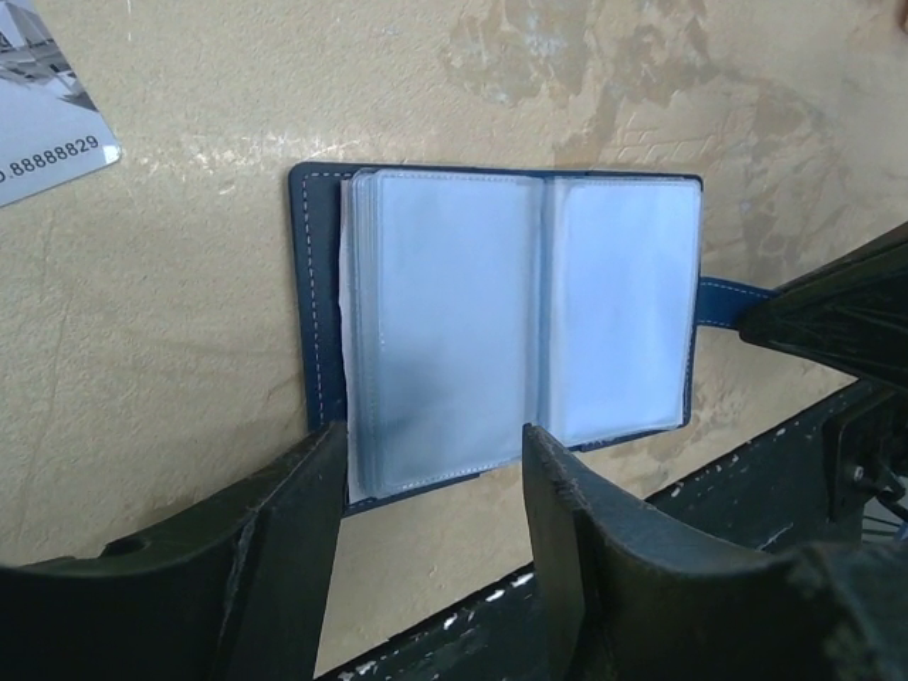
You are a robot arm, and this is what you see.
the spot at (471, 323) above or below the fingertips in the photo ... above
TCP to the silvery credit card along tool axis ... 3.3 centimeters
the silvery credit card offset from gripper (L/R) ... left: 8.0 centimeters
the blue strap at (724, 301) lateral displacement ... right: 11.9 centimeters
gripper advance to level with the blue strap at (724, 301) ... 8.7 centimeters
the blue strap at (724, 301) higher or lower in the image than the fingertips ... higher
